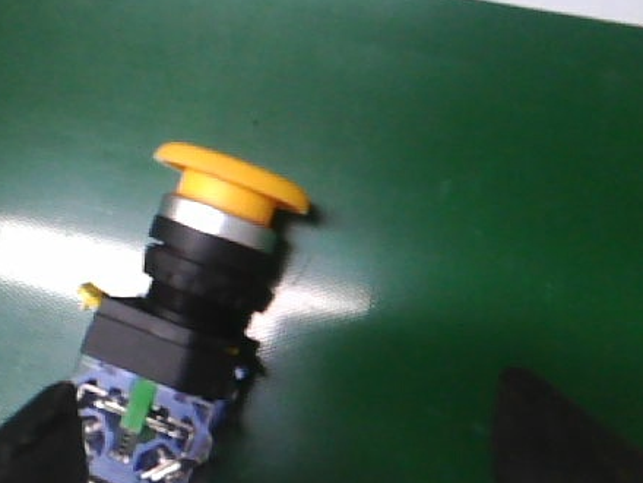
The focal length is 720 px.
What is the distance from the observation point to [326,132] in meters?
0.19

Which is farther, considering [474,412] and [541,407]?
[474,412]

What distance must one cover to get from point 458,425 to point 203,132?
10.1 cm

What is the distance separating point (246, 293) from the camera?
0.560 feet

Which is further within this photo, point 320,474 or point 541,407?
point 320,474

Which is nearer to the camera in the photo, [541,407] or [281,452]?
[541,407]

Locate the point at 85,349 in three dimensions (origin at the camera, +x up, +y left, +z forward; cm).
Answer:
(-2.3, 5.1, 15.5)

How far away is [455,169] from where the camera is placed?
190 millimetres

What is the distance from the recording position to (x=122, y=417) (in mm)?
155

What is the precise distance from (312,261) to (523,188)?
5.8 centimetres

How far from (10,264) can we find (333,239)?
8.7 centimetres

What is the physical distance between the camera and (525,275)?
186mm

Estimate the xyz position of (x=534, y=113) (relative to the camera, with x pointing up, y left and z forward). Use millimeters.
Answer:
(33, -55, 191)

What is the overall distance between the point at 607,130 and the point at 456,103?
1.51 inches

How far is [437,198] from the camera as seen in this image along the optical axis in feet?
0.62

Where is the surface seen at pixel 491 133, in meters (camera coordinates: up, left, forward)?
(0.028, -0.044, 0.191)

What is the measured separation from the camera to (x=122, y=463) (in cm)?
15.4

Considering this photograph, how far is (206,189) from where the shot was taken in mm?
166

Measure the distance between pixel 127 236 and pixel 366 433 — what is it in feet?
0.27

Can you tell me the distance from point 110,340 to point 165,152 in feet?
0.15

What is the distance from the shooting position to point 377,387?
183 mm
